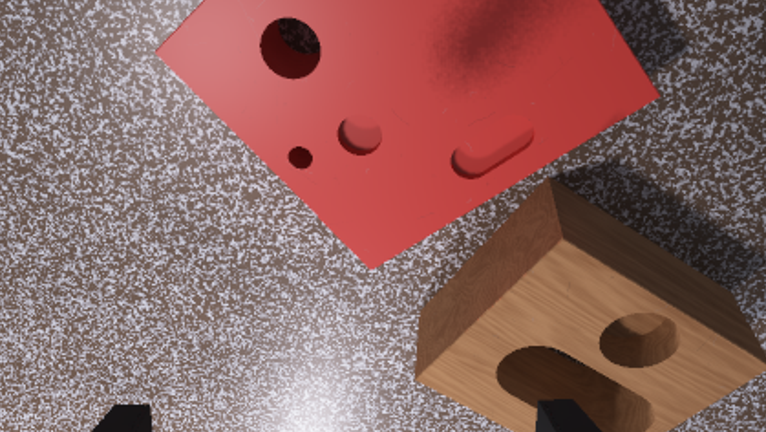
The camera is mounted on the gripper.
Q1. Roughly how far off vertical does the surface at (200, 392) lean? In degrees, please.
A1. 90°

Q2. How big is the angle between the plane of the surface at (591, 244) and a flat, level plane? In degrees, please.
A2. 89°

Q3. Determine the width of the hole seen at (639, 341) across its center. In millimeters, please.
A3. 35 mm

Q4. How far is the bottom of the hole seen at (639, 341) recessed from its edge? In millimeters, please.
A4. 20 mm

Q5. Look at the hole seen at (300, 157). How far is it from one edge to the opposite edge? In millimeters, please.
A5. 11 mm

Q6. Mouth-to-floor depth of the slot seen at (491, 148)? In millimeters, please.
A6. 4 mm

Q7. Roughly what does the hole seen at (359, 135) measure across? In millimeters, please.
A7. 19 mm

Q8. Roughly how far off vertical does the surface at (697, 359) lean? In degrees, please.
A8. 90°

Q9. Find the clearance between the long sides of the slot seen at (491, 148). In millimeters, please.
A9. 18 mm

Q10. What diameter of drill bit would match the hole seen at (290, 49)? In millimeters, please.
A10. 25 mm

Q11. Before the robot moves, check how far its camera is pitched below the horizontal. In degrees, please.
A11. 56°

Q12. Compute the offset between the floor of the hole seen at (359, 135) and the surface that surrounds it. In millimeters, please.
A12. 5 mm

